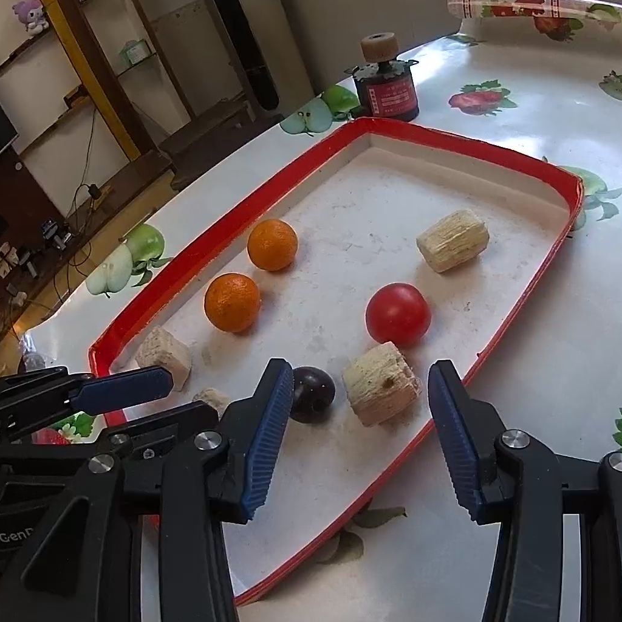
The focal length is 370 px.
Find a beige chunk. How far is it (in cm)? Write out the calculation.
Location: (379, 381)
Edge pixels: (349, 403), (408, 366)
Span in the image = √((408 - 349)² + (403 - 366)²) = 70 px
Actual span ≈ 2.9 cm
Depth = focal length · actual span / span in the image = 370 · 2.9 / 70 = 15.3 cm
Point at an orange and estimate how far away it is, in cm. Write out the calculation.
Location: (231, 302)
Edge pixels: (222, 330), (241, 274)
Span in the image = √((241 - 222)² + (330 - 274)²) = 59 px
Actual span ≈ 3.6 cm
Depth = focal length · actual span / span in the image = 370 · 3.6 / 59 = 22.6 cm
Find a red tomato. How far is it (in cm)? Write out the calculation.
Location: (396, 313)
Edge pixels: (374, 339), (420, 293)
Span in the image = √((420 - 374)² + (339 - 293)²) = 65 px
Actual span ≈ 3.2 cm
Depth = focal length · actual span / span in the image = 370 · 3.2 / 65 = 18.2 cm
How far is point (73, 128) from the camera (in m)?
1.41
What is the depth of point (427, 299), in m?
0.21
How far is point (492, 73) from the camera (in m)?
0.39
